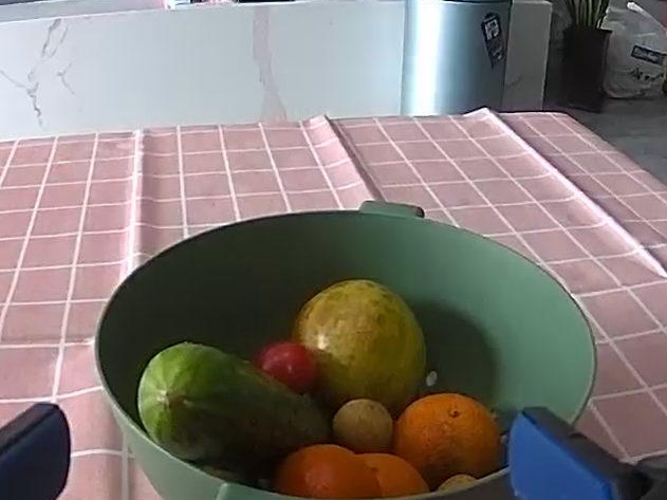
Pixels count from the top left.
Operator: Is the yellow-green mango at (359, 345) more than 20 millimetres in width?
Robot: yes
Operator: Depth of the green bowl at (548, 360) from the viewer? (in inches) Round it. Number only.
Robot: 13
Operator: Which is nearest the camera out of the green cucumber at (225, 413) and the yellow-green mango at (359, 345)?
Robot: green cucumber
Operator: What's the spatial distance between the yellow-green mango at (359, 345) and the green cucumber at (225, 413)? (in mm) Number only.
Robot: 121
